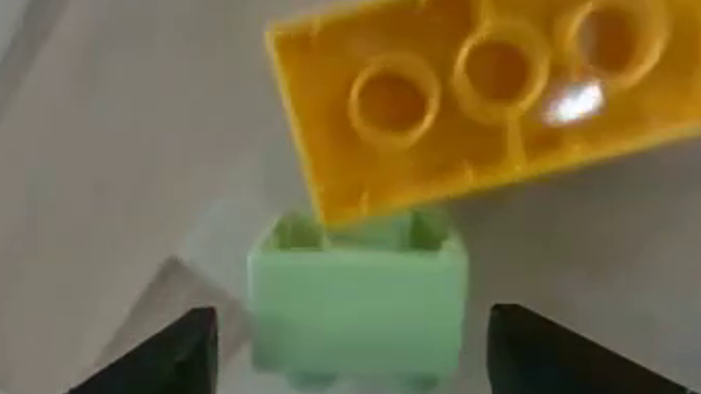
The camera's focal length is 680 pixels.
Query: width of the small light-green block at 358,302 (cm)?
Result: Close to 3.2 cm.
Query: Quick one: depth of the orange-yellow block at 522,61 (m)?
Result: That's 0.100 m.
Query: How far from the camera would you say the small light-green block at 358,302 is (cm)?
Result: Somewhere near 10.0 cm.
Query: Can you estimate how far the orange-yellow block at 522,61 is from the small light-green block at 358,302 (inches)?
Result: Looks like 1.7 in.
